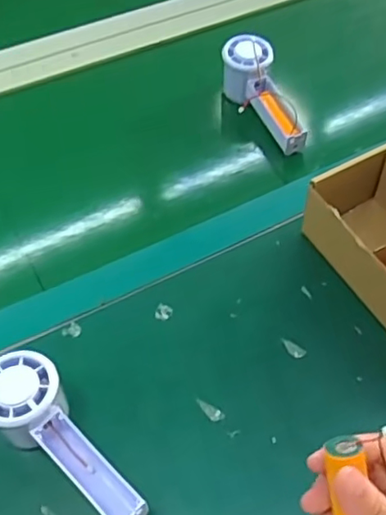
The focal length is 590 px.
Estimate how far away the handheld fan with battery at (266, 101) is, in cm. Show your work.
Edges: (235, 35), (285, 155)
Actual span: about 14.9 cm
Apparent span = sqrt((285 - 235)^2 + (155 - 35)^2) = 130 px
Distance from the camera = focal length * actual span / apparent span = 590 * 14.9 / 130 = 67.6 cm
